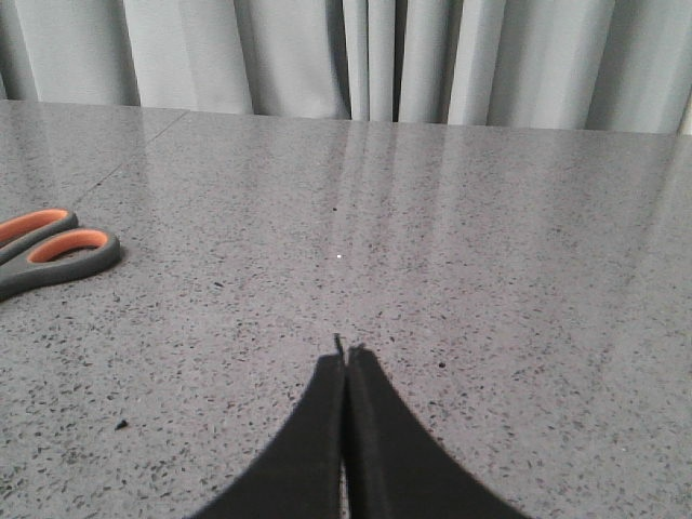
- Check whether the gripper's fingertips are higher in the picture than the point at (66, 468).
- yes
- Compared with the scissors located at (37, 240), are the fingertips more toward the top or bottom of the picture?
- bottom
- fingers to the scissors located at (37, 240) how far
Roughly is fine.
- 26 cm
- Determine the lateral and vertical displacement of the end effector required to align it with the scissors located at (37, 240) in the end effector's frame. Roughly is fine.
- left 17 cm and down 3 cm
